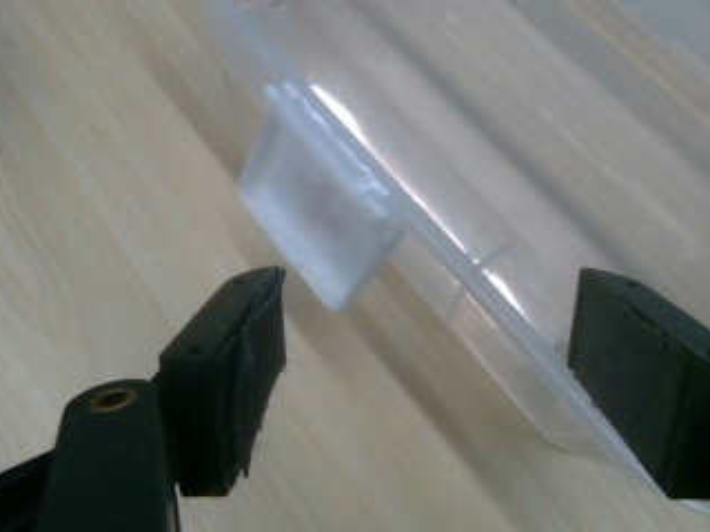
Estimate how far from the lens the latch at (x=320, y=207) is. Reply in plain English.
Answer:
The latch at (x=320, y=207) sits about 189 millimetres away.
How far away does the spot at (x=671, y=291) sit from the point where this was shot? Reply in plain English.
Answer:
About 232 millimetres from the camera.
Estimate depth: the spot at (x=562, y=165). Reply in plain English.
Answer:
254 millimetres or so.
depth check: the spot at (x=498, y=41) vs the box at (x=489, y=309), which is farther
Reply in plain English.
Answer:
The spot at (x=498, y=41) is the more distant one.
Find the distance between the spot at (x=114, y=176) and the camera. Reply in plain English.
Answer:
It's roughly 272 millimetres from the lens.
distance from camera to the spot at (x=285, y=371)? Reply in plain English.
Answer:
It's 235 millimetres away.
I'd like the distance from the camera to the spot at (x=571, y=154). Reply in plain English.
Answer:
256 millimetres or so.
